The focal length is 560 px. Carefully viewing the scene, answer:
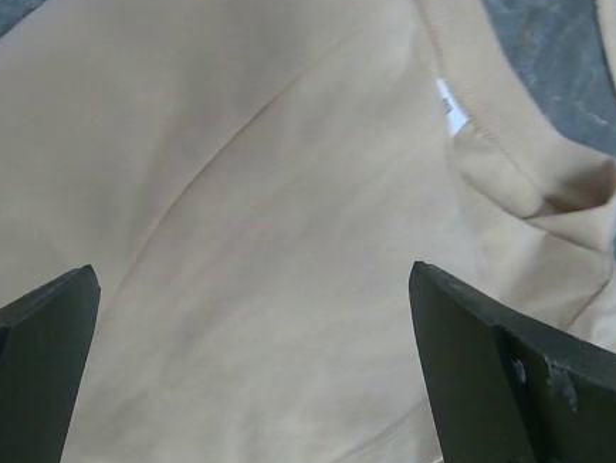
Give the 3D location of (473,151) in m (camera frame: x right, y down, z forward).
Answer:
(0.073, -0.036, 0.252)

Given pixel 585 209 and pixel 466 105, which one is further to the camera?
pixel 585 209

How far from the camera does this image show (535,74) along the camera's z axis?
263mm

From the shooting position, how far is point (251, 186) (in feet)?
0.686

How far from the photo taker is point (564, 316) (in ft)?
0.856

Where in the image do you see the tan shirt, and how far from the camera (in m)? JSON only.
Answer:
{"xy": [250, 192], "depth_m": 0.209}

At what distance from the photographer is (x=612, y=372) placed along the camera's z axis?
0.081 metres

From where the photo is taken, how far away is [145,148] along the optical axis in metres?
0.189

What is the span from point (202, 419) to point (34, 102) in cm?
13.0

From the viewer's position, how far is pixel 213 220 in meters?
0.204

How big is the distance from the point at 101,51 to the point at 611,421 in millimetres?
172

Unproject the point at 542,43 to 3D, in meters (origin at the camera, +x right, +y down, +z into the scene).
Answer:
(0.108, -0.087, 0.263)

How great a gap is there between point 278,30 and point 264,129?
38mm

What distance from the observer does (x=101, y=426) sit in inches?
7.70

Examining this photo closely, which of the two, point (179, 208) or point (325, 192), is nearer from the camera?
point (179, 208)

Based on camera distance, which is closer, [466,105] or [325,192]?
[325,192]

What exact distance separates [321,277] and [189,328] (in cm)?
5.7

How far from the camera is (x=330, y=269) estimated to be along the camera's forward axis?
0.229 metres
